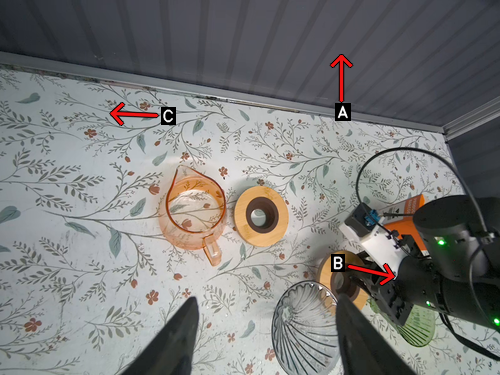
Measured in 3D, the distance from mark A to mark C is 44 centimeters.
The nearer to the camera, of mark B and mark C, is mark B.
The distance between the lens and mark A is 41 centimeters.
